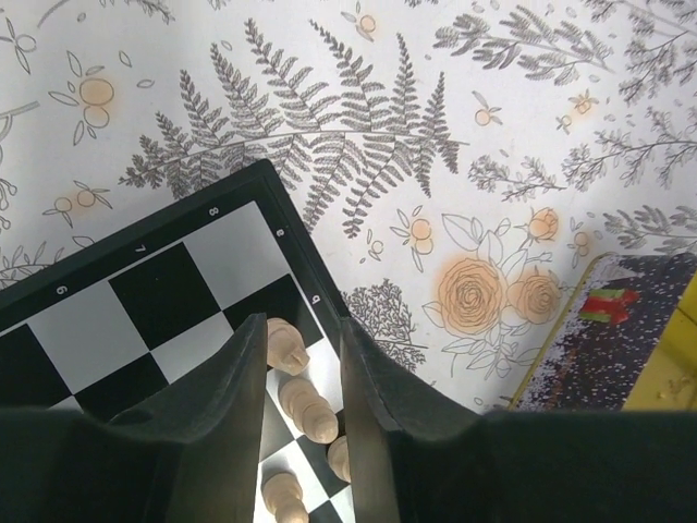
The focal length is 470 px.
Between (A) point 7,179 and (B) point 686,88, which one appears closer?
(A) point 7,179

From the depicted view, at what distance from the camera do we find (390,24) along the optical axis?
225 mm

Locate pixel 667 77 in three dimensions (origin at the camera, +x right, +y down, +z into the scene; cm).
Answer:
(18.3, -10.6, 28.4)

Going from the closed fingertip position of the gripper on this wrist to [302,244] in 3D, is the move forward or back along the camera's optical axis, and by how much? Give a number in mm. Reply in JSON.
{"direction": "forward", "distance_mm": 47}

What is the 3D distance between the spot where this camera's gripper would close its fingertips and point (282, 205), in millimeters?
64

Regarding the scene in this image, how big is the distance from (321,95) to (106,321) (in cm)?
13.4

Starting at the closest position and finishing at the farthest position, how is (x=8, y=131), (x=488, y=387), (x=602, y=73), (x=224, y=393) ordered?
(x=224, y=393)
(x=8, y=131)
(x=488, y=387)
(x=602, y=73)

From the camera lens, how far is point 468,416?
0.074 metres

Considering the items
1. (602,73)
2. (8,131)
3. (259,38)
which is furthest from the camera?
(602,73)

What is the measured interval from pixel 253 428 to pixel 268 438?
9.9cm

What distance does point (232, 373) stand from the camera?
94mm

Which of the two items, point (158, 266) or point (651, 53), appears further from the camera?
point (651, 53)

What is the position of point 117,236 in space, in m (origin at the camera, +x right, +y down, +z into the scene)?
(-0.088, -0.009, 0.171)

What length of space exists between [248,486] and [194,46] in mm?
177

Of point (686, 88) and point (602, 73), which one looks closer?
point (602, 73)

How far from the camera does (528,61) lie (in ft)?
0.826

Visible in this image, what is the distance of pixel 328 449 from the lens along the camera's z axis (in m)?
0.200

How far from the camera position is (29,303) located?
161 mm

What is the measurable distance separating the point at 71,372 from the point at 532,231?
0.225 m

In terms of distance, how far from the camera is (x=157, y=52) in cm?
19.0

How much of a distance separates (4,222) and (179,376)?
0.298 ft

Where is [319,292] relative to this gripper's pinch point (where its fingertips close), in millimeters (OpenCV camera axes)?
(1, -7, 50)

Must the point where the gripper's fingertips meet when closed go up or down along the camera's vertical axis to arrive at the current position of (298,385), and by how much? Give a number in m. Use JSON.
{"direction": "down", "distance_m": 0.030}

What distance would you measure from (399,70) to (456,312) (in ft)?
0.398

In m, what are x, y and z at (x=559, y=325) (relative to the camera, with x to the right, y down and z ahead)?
(0.112, 0.034, 0.258)

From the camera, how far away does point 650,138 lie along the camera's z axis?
0.281 meters

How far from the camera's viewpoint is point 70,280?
16.5 centimetres
